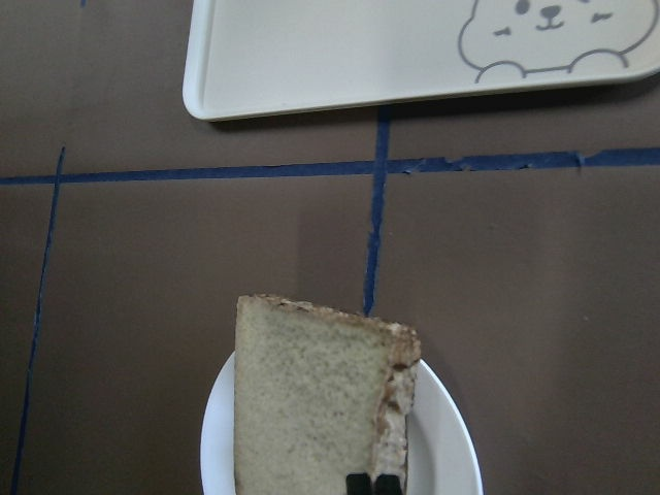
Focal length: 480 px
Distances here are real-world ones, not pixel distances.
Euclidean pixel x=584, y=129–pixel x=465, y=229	9.0 centimetres.
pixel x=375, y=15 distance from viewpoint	36.1 centimetres.
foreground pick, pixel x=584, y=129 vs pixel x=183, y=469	Pixel x=584, y=129.
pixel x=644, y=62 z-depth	26.6 centimetres.
